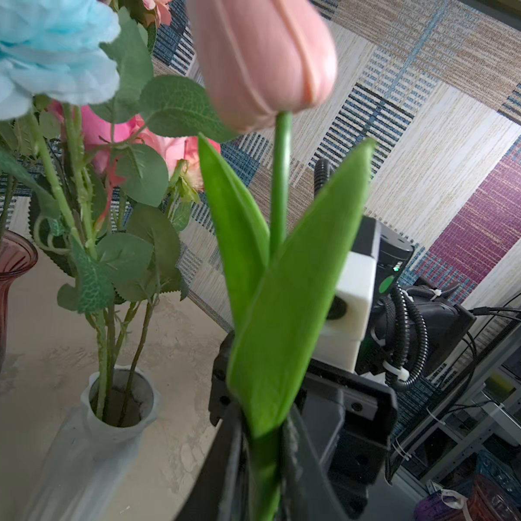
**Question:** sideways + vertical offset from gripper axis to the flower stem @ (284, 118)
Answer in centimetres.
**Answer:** 0.4 cm right / 8.3 cm up

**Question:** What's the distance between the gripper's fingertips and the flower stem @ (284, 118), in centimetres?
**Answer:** 8.5 cm

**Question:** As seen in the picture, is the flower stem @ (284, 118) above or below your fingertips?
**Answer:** above

